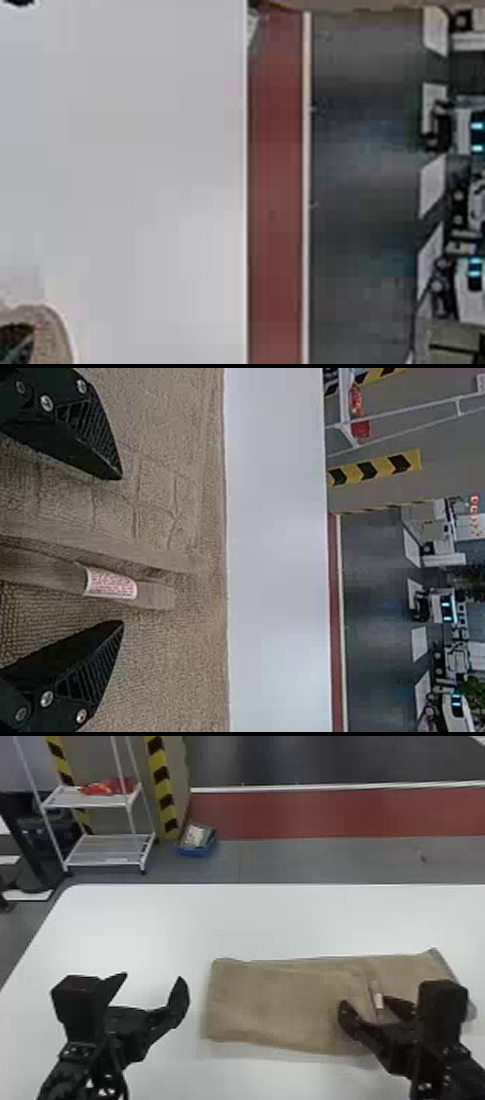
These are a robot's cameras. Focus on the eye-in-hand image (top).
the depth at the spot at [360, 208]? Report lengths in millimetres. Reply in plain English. Seen from the camera, the spot at [360, 208] lies at a depth of 4246 mm.
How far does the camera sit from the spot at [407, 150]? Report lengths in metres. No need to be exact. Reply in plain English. The depth of the spot at [407, 150] is 5.68 m.
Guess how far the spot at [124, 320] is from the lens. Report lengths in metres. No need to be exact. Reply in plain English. The camera sees the spot at [124, 320] at a depth of 0.42 m.
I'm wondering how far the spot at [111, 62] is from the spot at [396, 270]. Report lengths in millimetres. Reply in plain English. A straight line from the spot at [396, 270] to the spot at [111, 62] would be 5313 mm long.
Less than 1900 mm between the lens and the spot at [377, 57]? no
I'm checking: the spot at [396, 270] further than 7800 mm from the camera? no
